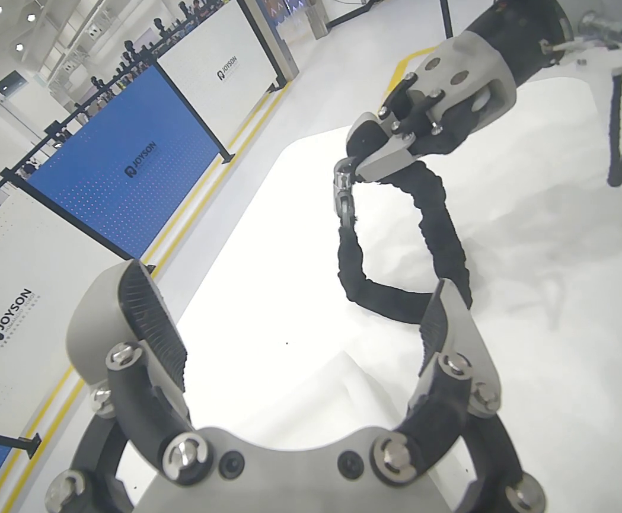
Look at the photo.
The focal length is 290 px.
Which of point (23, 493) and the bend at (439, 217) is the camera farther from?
point (23, 493)

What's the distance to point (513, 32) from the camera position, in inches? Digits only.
7.0

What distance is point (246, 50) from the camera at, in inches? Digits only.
122.2

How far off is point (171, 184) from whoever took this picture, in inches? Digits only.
105.2

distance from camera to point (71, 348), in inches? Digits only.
3.2

